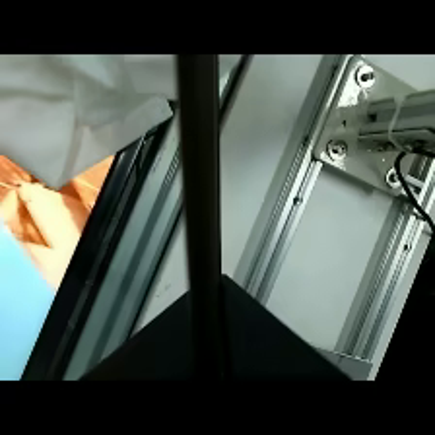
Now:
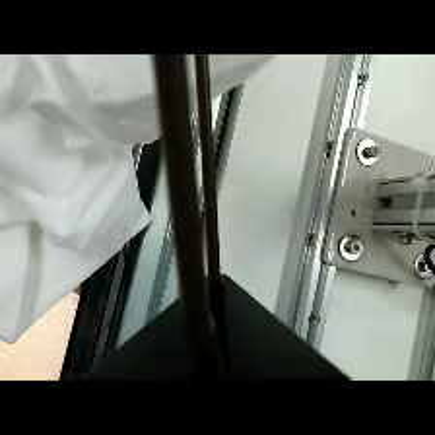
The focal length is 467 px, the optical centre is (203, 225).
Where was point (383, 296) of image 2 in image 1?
[357, 199]
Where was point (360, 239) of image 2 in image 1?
[345, 144]
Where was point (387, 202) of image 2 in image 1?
[373, 118]
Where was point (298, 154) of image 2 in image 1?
[309, 69]
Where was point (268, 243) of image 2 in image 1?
[273, 136]
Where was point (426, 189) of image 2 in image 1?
[403, 104]
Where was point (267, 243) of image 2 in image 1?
[272, 136]
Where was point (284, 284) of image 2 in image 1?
[280, 171]
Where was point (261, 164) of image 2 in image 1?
[278, 71]
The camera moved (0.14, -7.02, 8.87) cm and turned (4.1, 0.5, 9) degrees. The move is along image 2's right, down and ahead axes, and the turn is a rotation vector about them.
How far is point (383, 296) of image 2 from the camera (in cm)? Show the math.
Same point in image 1: (357, 199)
Lens distortion: small
Corrected for the turn = (357, 199) rotated by (-4.1, -0.5, -9) degrees = (349, 209)
Shift in y = 209 − 296 = -87 px
Pixels from centre = 209 − 225 = -16 px
Depth = (focal length × move down − pixels from centre × move ahead) / shift = (467 × (-7.02) − (-16) × 8.87) / (-87) = (-3278.34 − (-141.92)) / (-87) = -3136.42 / (-87) = 36.1 cm
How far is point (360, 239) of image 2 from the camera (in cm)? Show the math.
Same point in image 1: (345, 144)
Lens distortion: small
Corrected for the turn = (345, 144) rotated by (-4.1, -0.5, -9) degrees = (327, 158)
Shift in y = 158 − 239 = -81 px
Pixels from centre = 158 − 225 = -67 px
Depth = (focal length × move down − pixels from centre × move ahead) / shift = (467 × (-7.02) − (-67) × 8.87) / (-81) = (-3278.34 − (-594.29)) / (-81) = -2684.05 / (-81) = 33.1 cm
